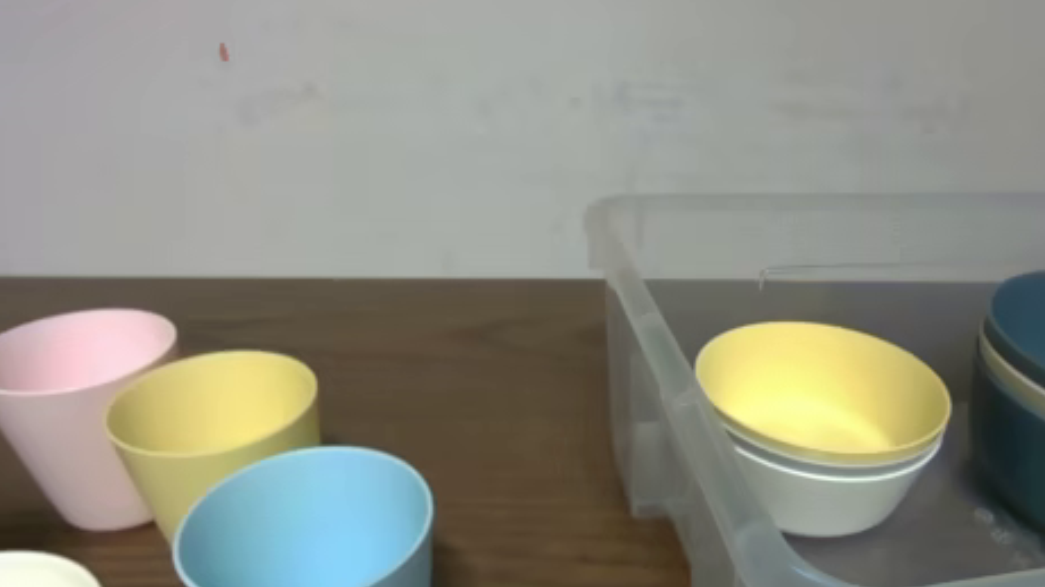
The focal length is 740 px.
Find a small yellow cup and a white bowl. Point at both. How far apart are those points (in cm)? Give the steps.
Small yellow cup: at (218, 411), depth: about 32.1 cm
White bowl: at (821, 502), depth: about 33.3 cm
Difference across the image: about 27.0 cm
Depth difference = 33.3 - 32.1 = 1.2 cm
Straight-line distance = sqrt(difference across the image^2 + depth difference^2) = sqrt(27.0^2 + 1.2^2) = 27.0 cm
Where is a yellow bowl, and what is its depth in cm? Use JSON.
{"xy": [821, 393], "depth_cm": 40.9}
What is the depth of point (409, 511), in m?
0.254
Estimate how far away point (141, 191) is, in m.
0.546
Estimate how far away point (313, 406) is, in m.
0.289
